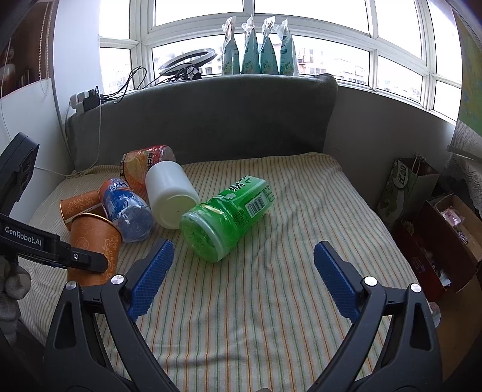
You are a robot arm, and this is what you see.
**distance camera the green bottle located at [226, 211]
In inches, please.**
about 7.8 in

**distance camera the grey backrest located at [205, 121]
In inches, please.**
about 16.4 in

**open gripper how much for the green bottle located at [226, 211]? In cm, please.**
about 5.6 cm

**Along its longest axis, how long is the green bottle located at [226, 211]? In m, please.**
about 0.129 m

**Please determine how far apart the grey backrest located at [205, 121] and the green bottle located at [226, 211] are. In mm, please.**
about 297 mm

